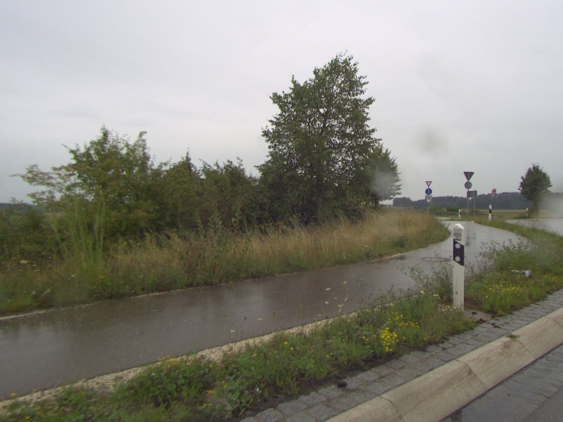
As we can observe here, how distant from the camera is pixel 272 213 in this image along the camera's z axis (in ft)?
48.2

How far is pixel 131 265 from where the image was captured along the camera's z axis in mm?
6793

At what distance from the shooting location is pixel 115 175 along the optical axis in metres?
10.5

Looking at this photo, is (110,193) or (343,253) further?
(110,193)

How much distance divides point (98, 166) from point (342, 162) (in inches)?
320

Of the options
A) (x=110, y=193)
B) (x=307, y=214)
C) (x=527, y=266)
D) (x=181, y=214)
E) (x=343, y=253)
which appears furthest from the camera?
(x=307, y=214)

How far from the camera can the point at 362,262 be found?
841cm

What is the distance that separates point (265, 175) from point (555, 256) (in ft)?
28.6

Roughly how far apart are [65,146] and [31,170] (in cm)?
110

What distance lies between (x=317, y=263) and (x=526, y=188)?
44.9 metres

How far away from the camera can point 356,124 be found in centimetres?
1309

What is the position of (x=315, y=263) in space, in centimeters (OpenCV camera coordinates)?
(68, 100, 764)

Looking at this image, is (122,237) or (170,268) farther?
(122,237)

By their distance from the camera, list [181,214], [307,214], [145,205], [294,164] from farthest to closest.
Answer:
[307,214], [294,164], [181,214], [145,205]

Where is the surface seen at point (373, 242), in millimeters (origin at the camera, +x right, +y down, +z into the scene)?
(2466, 811, 10236)

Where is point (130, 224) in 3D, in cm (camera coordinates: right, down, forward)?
(-382, 33, 1027)

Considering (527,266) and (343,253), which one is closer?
(527,266)

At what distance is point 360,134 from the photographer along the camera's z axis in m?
13.5

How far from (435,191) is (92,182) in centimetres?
2988

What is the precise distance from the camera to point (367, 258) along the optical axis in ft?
28.0

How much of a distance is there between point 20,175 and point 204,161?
7.93 metres

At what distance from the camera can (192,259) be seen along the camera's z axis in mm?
6826

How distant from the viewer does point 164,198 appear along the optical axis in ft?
36.6
